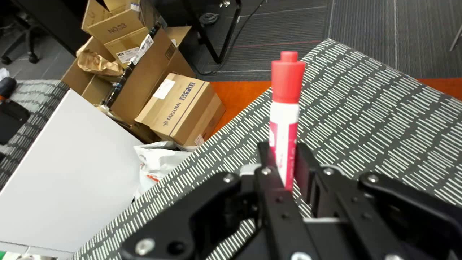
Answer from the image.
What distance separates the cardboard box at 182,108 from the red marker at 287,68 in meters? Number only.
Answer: 0.967
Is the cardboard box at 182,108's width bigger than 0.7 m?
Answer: nope
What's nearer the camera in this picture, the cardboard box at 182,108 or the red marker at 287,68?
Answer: red marker
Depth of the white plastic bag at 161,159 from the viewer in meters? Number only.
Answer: 0.926
